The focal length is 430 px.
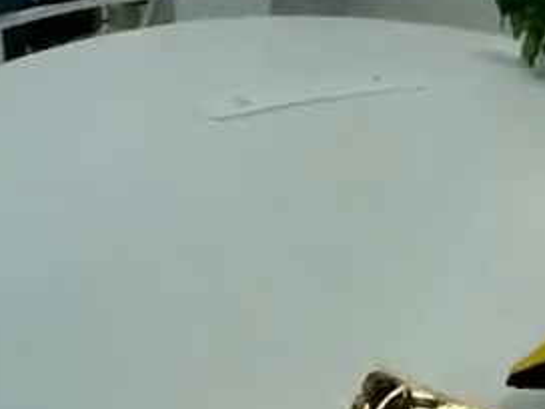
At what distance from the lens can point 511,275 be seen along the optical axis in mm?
200

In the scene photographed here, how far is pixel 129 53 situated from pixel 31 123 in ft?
0.915

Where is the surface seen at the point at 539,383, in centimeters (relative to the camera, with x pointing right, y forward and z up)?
(9.6, 12.0, -6.2)

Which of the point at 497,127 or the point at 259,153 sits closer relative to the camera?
the point at 259,153

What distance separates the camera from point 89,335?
159 millimetres

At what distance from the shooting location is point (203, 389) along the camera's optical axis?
140 mm

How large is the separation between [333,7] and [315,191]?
320.1 centimetres

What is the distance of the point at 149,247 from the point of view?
209mm

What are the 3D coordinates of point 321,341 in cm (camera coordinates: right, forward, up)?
(1.9, 16.0, -5.4)

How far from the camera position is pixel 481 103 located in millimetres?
489

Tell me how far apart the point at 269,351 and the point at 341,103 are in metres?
0.308

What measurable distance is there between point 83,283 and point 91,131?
198mm

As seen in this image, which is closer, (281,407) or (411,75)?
(281,407)

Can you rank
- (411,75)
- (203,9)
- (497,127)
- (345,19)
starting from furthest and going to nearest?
(203,9) > (345,19) > (411,75) > (497,127)

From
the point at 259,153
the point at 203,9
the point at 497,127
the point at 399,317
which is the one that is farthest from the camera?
the point at 203,9

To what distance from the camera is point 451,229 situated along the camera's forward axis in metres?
0.234

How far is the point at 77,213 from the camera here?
23.5 cm

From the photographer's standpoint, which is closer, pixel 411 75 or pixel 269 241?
pixel 269 241

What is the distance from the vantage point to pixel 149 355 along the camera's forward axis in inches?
6.01

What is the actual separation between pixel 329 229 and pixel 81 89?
0.378 metres

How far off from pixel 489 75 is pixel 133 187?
0.662 m

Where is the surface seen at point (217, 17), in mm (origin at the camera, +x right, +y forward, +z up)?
(-405, 2659, 1269)

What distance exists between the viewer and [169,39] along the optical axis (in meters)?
0.699
